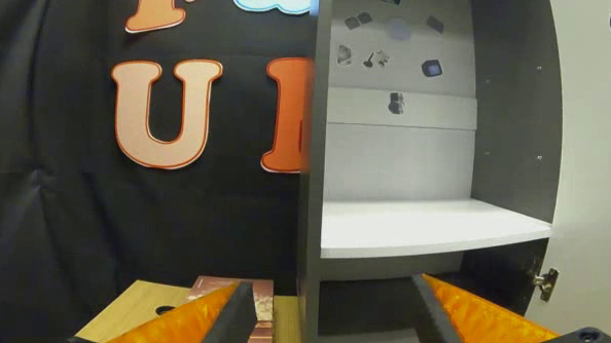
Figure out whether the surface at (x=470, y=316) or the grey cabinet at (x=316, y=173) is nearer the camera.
surface at (x=470, y=316)
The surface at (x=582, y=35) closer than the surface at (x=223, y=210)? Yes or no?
Yes.
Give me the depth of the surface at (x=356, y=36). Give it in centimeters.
58.6
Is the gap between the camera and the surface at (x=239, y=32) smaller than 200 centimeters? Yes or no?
Yes.
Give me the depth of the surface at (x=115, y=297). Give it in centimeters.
82.4
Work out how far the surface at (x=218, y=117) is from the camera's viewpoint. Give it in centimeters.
74.2
